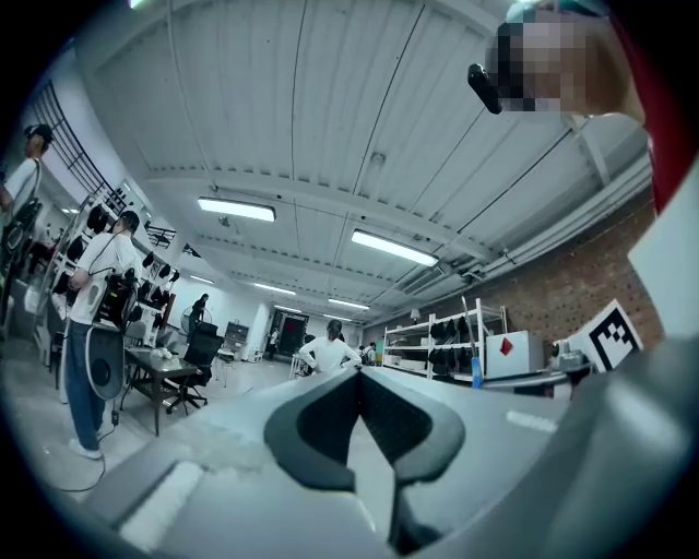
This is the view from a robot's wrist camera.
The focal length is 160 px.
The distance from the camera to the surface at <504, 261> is 165.7 centimeters.
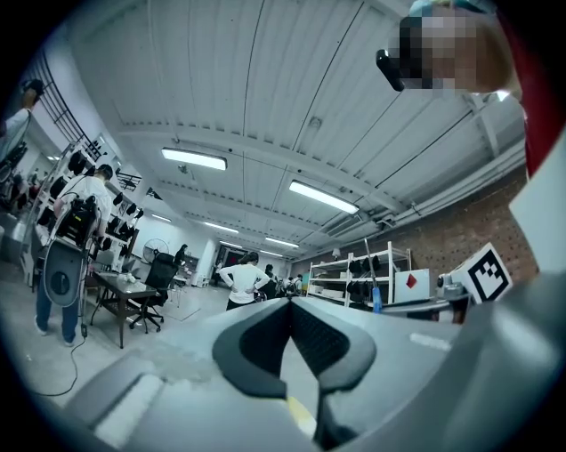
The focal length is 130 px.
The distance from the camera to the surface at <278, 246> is 454.2 centimeters.
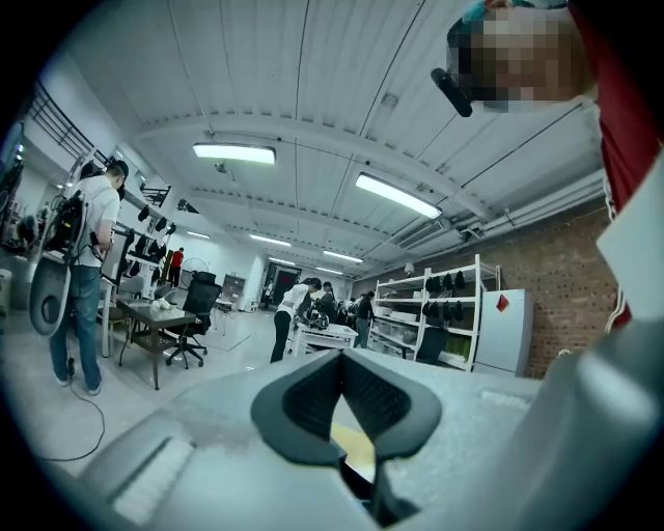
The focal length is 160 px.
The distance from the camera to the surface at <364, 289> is 463.7 centimeters.
